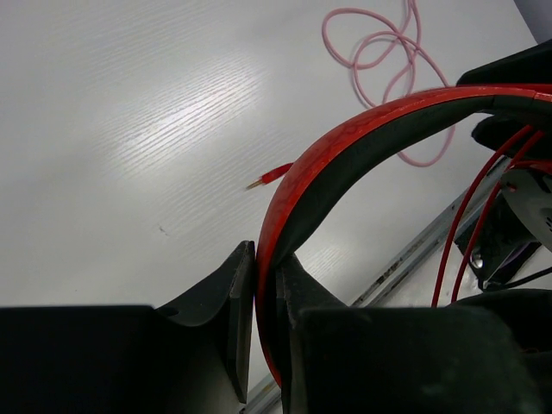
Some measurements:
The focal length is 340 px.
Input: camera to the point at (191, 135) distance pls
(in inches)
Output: 14.0
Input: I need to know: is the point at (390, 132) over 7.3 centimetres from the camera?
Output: Yes
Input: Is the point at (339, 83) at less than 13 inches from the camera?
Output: No
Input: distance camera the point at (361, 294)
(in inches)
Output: 15.9
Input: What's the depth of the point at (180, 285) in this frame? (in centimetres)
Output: 33.6
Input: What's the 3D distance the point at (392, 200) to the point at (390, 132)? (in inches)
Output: 13.5
